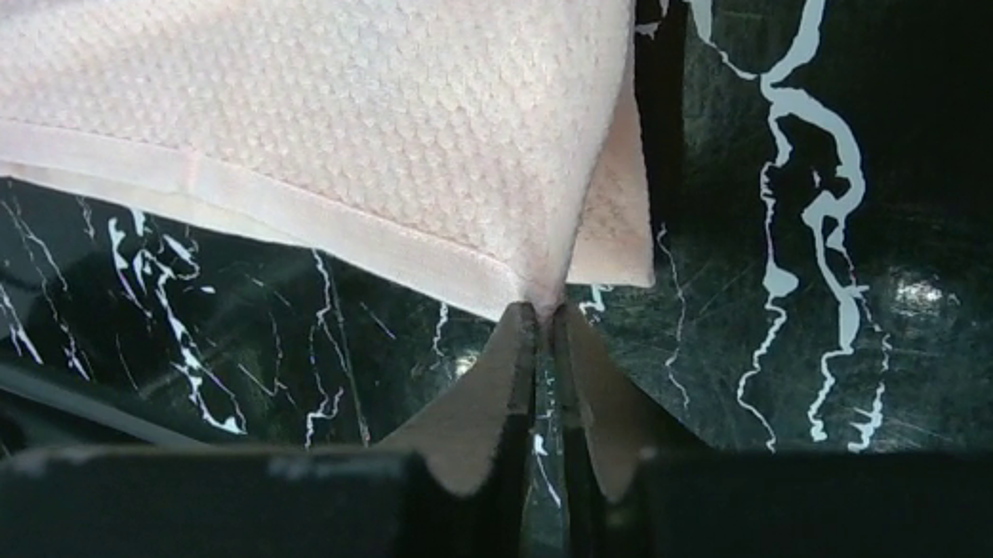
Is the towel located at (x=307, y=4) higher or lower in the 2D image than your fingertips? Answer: higher
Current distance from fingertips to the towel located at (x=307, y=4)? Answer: 9.3 cm
